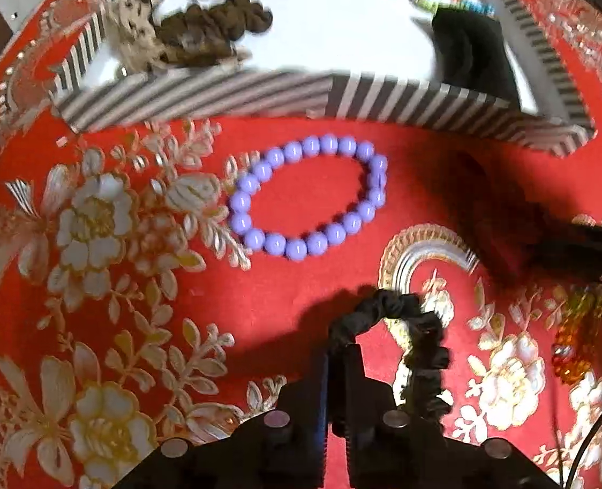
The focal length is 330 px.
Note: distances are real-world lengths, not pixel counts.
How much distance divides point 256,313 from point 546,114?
24.7 centimetres

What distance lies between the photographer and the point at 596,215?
17.1cm

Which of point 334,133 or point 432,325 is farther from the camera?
point 334,133

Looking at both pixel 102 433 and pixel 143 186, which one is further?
pixel 143 186

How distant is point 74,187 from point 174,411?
0.125 m

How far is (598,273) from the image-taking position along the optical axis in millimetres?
107

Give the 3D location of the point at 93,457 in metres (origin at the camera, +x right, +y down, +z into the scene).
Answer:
(-0.102, 0.096, 0.108)

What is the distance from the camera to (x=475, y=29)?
167 millimetres

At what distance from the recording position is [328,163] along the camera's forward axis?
156 mm

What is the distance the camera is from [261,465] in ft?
0.199

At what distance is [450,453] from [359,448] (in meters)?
0.022

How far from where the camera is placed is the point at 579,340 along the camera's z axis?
14.0cm

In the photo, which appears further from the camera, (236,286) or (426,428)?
(236,286)

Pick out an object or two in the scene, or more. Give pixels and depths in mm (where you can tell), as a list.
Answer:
- purple bead bracelet [308, 197]
- black pouch [476, 50]: 164 mm
- brown scrunchie [214, 25]: 169 mm
- amber bead bracelet [573, 339]
- black scrunchie [415, 331]: 137 mm
- red floral tablecloth [123, 285]: 134 mm

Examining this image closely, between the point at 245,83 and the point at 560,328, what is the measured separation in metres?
0.214

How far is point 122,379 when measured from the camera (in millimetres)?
122

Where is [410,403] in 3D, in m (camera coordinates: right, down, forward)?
(0.047, 0.070, 0.127)

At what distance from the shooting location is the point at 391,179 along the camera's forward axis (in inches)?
6.23
